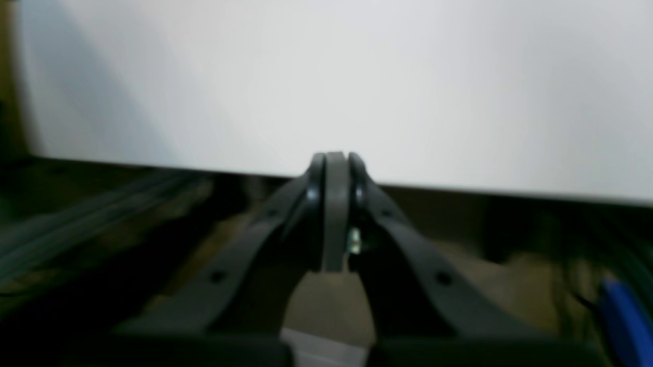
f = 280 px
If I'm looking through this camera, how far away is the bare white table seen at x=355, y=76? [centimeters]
Approx. 15.0 cm.
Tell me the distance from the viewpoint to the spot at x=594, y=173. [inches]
Approx. 4.9 in.
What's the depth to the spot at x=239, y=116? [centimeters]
Approx. 18.5 cm.
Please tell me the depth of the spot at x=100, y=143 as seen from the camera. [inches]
Approx. 9.7 in.
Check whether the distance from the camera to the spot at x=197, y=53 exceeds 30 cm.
Nope.
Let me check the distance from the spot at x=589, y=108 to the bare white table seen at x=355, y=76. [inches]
Approx. 4.1 in.
